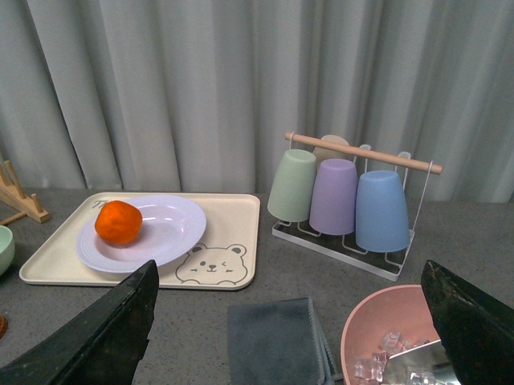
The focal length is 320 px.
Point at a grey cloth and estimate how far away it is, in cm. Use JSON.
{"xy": [277, 342], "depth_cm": 39.7}
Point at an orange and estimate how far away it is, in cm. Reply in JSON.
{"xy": [118, 222], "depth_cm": 53.6}
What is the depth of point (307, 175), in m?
0.510
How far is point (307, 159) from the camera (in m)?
0.511
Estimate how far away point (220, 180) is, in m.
0.719
